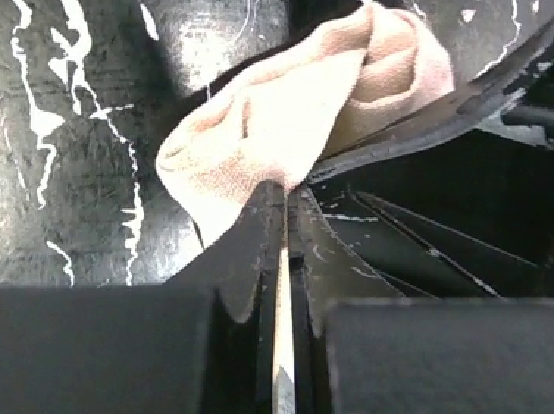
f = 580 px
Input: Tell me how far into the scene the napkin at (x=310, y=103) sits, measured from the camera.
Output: about 14.9 cm
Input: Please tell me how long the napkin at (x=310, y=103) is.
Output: about 8.6 cm
